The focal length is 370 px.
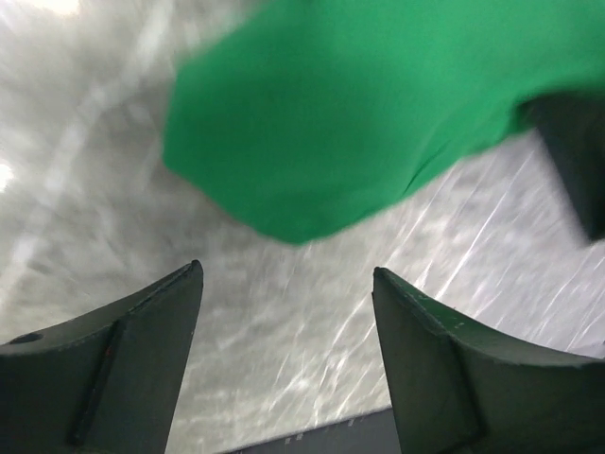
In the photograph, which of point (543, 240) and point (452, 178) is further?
point (543, 240)

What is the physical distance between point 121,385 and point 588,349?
0.726m

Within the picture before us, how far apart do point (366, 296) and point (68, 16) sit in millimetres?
230

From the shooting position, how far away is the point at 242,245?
0.671ft

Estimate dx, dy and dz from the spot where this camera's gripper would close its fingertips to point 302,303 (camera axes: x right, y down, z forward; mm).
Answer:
(7, 30, 93)

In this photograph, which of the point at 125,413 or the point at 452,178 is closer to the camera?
the point at 125,413

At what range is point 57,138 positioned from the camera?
14.5 centimetres

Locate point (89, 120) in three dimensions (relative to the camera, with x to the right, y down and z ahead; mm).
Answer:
(-86, -44, 148)

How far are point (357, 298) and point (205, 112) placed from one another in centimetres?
16.8

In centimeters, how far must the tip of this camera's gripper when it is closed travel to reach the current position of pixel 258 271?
7.0

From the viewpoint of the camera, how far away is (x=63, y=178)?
5.95 inches

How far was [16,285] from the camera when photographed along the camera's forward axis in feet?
0.515

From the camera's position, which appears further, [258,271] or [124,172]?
[258,271]

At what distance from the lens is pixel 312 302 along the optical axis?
0.810 ft

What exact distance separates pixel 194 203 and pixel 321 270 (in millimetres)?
96

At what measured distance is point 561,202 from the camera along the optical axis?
367 millimetres

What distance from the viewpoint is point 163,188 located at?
0.172 m

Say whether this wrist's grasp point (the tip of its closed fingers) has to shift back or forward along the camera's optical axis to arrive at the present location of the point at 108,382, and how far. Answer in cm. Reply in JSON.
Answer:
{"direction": "back", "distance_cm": 7.1}

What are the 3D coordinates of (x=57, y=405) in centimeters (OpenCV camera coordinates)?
(-4.2, 3.0, 6.3)

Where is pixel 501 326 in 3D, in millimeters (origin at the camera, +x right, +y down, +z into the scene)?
(219, 106, 401)

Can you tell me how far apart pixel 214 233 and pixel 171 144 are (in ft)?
0.166

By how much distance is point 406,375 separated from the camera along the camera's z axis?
0.101 metres

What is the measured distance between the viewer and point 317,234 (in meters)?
0.221

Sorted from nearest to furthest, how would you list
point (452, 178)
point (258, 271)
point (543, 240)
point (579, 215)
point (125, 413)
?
point (125, 413) → point (579, 215) → point (258, 271) → point (452, 178) → point (543, 240)

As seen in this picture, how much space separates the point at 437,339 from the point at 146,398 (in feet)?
0.249

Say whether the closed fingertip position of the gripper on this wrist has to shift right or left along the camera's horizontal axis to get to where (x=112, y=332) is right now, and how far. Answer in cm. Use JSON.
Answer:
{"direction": "left", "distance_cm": 3.6}

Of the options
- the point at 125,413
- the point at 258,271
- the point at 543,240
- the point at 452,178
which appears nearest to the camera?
the point at 125,413
